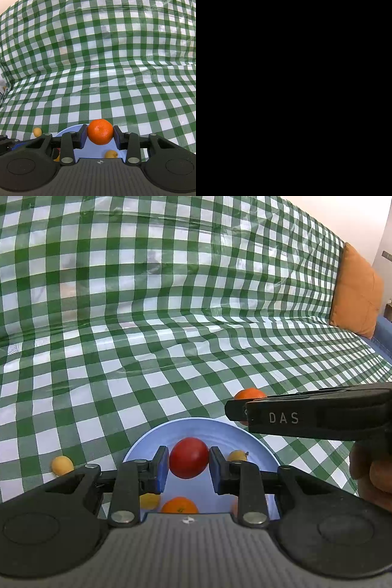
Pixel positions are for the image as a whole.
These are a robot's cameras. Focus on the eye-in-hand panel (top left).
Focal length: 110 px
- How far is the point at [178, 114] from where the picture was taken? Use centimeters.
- Around 25.5 centimeters.
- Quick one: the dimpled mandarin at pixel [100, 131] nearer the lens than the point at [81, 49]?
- yes
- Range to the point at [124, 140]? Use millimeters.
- Roughly 91 millimeters from the viewpoint.
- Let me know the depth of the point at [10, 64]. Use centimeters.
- 42.3 centimeters or so.
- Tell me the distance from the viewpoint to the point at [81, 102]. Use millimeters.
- About 336 millimeters from the camera.
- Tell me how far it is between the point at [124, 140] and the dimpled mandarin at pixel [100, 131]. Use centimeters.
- About 3.8 centimeters apart.
